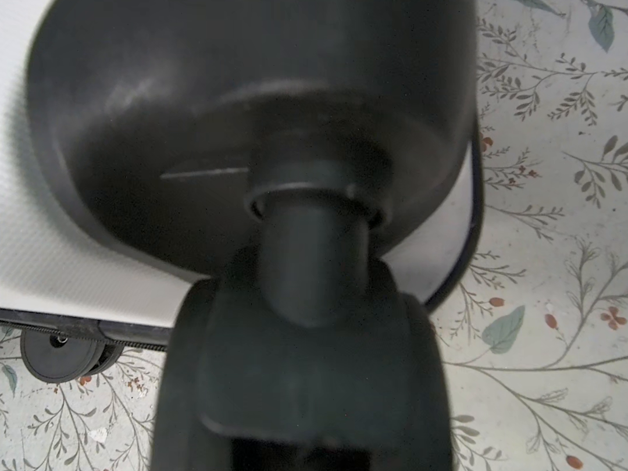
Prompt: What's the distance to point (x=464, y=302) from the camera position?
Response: 0.260 m

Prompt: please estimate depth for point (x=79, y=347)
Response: 0.278 m

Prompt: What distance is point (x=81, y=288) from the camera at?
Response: 0.090 m

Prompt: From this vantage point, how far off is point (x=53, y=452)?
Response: 0.300 m

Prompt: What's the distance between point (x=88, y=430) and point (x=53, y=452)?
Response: 0.034 m

